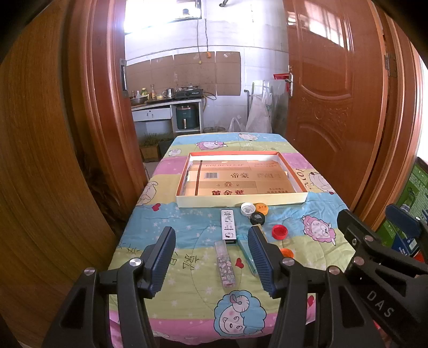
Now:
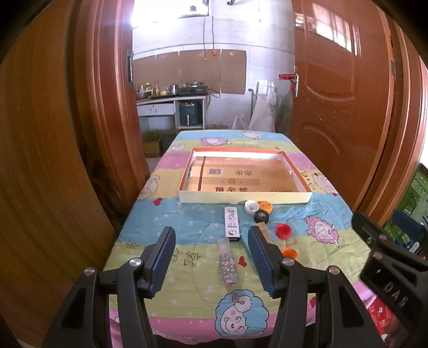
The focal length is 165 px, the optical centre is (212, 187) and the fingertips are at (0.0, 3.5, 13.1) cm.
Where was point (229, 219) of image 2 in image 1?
[225, 222]
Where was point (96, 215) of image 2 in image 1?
[95, 220]
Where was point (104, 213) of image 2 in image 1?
[103, 219]
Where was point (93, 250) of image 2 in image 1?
[94, 255]
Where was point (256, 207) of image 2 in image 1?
[252, 209]
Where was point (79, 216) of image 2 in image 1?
[80, 223]
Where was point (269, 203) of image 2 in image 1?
[265, 205]
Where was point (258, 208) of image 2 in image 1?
[254, 210]
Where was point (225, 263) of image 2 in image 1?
[222, 265]
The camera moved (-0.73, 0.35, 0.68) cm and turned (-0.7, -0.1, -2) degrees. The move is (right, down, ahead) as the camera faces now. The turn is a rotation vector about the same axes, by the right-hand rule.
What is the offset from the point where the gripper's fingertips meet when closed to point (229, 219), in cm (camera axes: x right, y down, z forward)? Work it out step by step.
Same point in image 1: (225, 222)
Lens distortion: small
With the camera's turn undone = (225, 222) rotated by (0.7, 0.1, 2) degrees = (224, 220)
Shift in x = 224 - 229 = -5 px, too small to triangulate
Estimated depth: about 30.1 cm
Right of the camera: about 3.0 cm
Down from the camera: about 6.1 cm
Offset = (right, down, depth) - fingertips = (3.0, 6.1, 30.1) - (0.0, 3.5, 13.1) = (3.0, 2.6, 17.0) cm
Is that point where the fingertips would close? no
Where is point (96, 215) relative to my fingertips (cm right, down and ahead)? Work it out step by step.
Same point in image 1: (95, 220)
Lens distortion: too large to triangulate
Estimated depth: about 23.3 cm
Right of the camera: about -20.4 cm
Down from the camera: about 5.0 cm
Offset = (right, down, depth) - fingertips = (-20.4, 5.0, 23.3) - (0.0, 3.5, 13.1) = (-20.4, 1.5, 10.2) cm
Is that point where the fingertips would close? no
